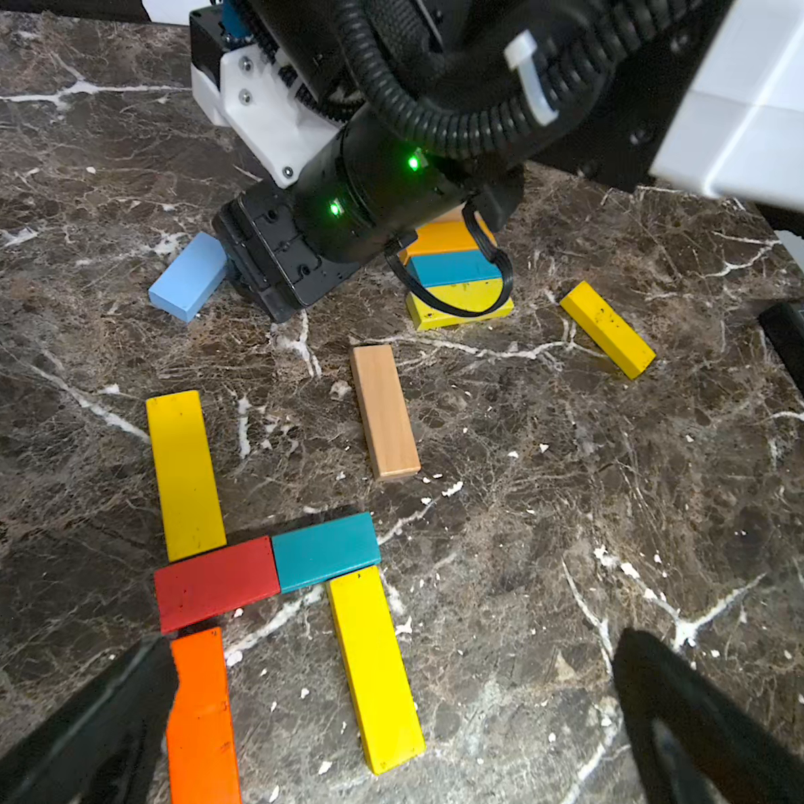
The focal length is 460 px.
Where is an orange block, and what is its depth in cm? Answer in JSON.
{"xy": [198, 734], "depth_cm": 21.6}
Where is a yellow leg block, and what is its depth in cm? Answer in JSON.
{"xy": [180, 449], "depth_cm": 26.4}
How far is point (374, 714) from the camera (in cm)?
23.9
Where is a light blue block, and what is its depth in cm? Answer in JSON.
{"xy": [189, 280], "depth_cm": 31.0}
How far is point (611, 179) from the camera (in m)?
0.15
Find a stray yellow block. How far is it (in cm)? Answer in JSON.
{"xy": [365, 630], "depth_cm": 25.3}
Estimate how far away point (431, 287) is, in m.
0.37
